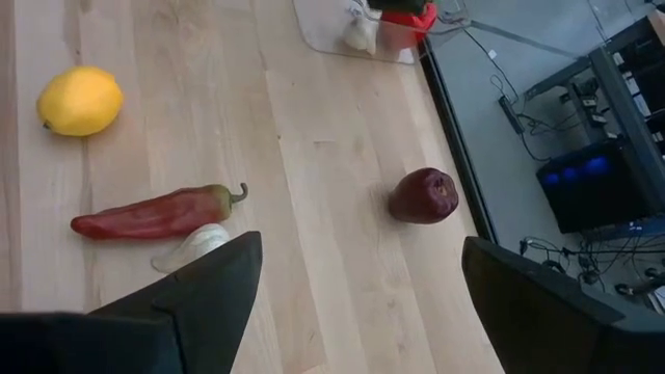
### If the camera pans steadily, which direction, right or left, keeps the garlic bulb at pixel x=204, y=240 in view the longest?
left

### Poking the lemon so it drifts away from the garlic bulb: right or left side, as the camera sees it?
right

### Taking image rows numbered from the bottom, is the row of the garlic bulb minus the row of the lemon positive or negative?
negative

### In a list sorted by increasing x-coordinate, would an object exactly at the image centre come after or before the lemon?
after

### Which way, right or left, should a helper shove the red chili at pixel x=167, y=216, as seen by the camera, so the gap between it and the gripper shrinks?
right

